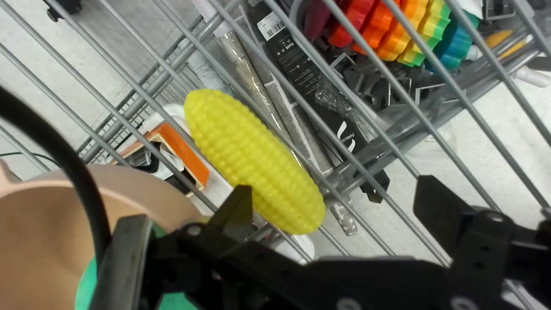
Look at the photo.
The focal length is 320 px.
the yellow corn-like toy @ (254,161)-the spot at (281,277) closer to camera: The spot at (281,277).
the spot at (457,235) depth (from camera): 126 mm.
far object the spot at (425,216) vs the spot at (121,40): The spot at (121,40).
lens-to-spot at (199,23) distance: 728 mm.
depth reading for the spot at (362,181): 176 mm.
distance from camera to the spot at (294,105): 691 mm.
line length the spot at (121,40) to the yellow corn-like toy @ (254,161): 867 mm.
